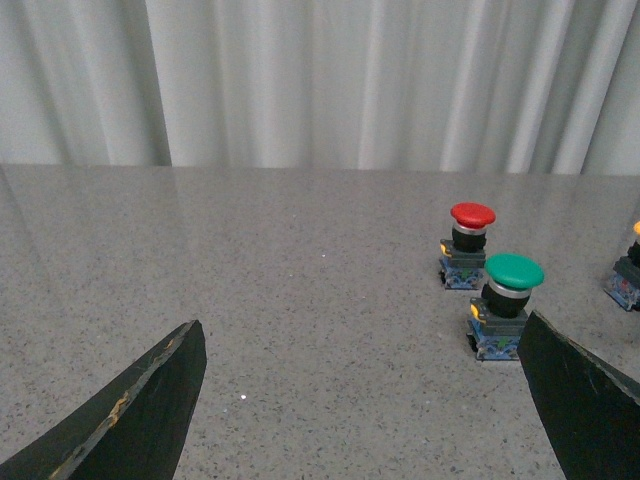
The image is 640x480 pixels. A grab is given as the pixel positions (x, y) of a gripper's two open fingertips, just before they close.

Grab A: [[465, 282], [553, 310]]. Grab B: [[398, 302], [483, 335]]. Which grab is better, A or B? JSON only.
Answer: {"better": "A", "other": "misses"}

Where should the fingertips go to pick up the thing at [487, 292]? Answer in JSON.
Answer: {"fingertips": [[462, 290], [550, 315]]}

